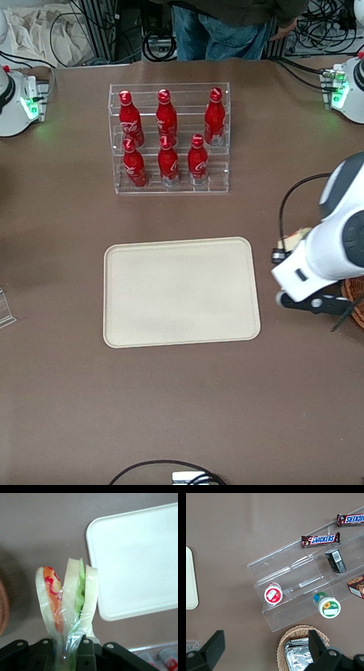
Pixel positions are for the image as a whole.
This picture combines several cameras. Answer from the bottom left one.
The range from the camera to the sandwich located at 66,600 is 13 cm.
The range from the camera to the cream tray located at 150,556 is 35 cm.
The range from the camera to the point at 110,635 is 44 cm.
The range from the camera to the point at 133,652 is 47 cm.
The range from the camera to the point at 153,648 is 47 cm.
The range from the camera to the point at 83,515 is 31 cm.
